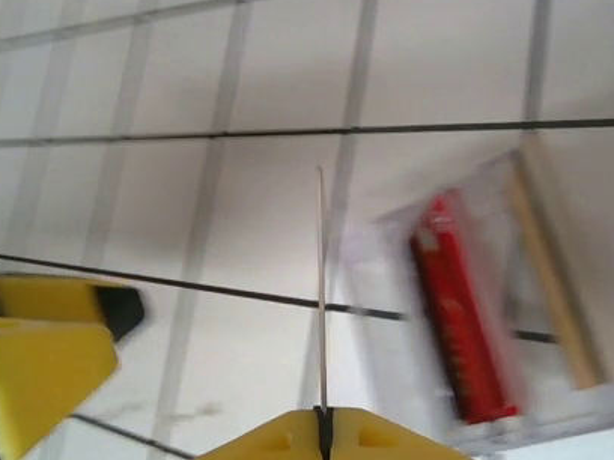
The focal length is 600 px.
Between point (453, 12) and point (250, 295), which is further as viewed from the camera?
point (250, 295)

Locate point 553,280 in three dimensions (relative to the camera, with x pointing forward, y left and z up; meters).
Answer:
(0.208, -0.087, -0.018)

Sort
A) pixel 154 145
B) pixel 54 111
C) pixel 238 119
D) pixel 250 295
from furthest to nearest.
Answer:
pixel 54 111 > pixel 154 145 > pixel 238 119 > pixel 250 295

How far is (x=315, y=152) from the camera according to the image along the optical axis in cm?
34.8

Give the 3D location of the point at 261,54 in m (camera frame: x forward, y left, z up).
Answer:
(0.386, 0.030, 0.114)

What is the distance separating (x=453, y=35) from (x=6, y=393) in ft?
0.885

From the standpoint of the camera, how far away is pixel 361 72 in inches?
13.45

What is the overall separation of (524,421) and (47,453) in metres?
0.326

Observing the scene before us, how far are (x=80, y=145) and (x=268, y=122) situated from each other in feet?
0.597

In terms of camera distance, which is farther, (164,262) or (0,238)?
(0,238)

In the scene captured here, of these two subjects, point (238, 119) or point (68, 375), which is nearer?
point (68, 375)

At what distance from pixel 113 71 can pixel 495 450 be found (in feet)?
1.254

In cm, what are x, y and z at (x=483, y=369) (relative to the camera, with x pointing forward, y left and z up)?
(22.6, -6.8, -5.3)

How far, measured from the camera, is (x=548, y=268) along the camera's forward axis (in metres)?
0.210

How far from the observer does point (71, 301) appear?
24.0cm

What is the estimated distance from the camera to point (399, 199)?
313mm

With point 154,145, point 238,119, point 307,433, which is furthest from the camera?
point 154,145

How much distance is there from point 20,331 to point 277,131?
0.237 m

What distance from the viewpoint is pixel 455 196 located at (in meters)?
0.235

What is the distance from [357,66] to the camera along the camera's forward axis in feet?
1.130

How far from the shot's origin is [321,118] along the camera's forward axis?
350mm

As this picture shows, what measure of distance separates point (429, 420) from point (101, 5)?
16.43 inches

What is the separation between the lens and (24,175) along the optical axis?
1.641 ft
